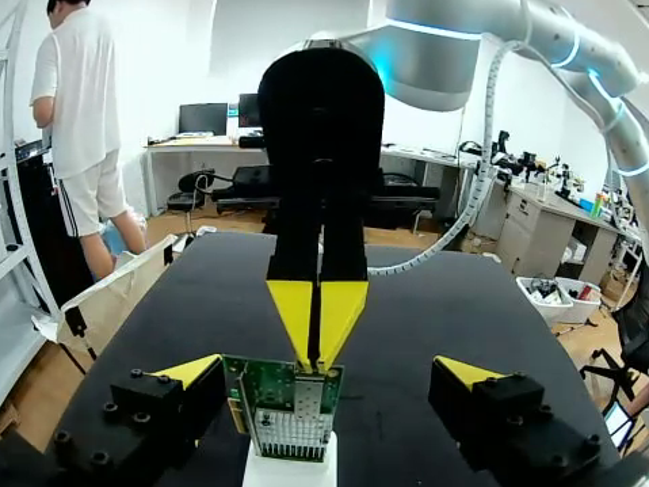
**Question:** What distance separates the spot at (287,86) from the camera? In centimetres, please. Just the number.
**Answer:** 12.8

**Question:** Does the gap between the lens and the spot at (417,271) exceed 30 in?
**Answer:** No.

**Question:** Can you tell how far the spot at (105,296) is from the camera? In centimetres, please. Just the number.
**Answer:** 56.6

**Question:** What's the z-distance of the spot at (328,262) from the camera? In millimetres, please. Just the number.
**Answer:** 138

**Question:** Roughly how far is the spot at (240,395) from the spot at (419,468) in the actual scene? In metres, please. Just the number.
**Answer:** 0.203

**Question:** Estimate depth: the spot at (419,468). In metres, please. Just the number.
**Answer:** 0.196

